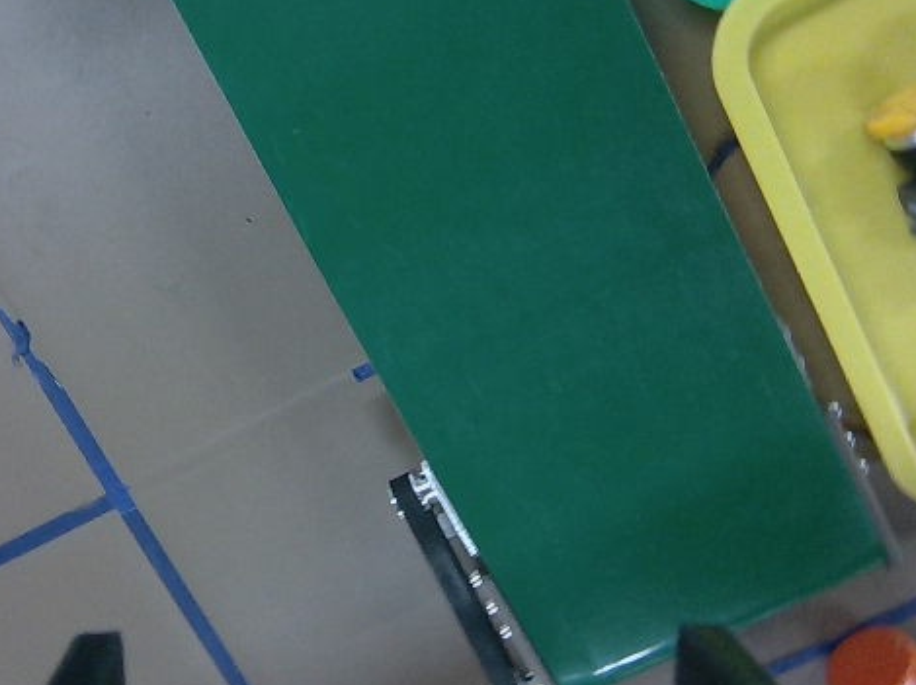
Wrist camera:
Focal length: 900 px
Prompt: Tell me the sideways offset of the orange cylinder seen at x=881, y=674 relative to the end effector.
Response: 27.3 cm to the right

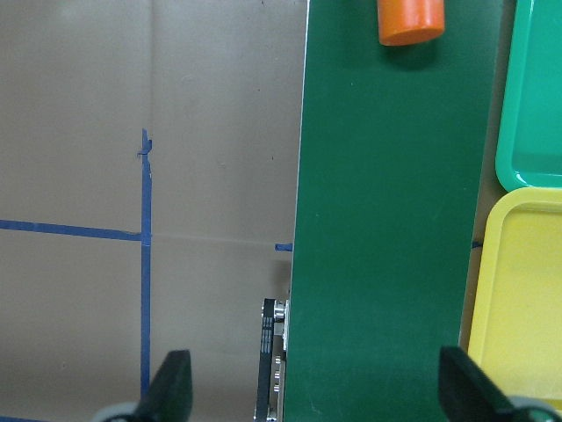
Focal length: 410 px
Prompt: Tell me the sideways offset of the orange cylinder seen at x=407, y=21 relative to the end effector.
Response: 7.6 cm to the right

